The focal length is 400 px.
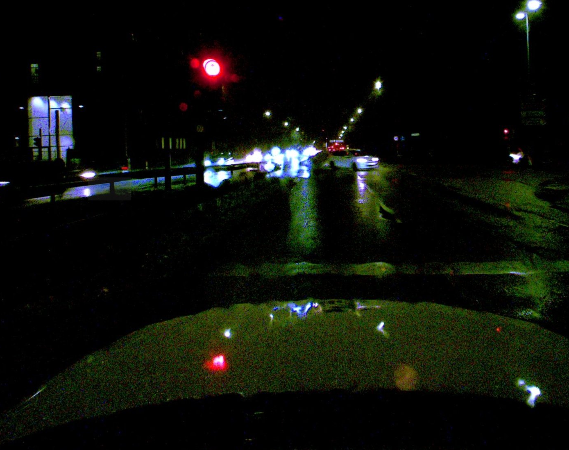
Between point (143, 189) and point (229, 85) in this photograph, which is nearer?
point (229, 85)

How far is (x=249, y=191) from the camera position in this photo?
12.7 meters

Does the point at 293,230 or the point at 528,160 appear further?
the point at 528,160

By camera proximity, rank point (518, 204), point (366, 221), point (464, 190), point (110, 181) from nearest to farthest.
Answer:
point (366, 221), point (518, 204), point (464, 190), point (110, 181)

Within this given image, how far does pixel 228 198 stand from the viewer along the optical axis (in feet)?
36.2

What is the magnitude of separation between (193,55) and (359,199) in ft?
20.6

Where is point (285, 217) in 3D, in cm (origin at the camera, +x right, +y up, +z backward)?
(7, 19, -939)

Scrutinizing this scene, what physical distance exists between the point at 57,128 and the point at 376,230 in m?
29.4

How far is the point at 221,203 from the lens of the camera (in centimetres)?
997

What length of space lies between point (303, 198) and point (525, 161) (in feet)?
81.1

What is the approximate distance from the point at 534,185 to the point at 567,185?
1.09m

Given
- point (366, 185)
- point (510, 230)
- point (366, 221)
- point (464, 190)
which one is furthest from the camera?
point (366, 185)

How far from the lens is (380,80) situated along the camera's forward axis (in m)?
54.6

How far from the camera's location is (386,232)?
24.0ft

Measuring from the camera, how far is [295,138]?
4157 cm

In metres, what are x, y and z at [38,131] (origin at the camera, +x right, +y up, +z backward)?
(-16.73, 6.43, -28.65)

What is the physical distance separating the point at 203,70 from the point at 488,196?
876cm

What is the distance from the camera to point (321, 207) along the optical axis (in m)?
10.7

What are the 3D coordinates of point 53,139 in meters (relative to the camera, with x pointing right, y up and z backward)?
(-16.29, 6.13, -29.77)

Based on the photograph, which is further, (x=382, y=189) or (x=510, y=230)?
(x=382, y=189)

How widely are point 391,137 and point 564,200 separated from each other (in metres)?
42.0

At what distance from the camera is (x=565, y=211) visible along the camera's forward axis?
8.53m

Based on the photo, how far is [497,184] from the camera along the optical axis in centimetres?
1468
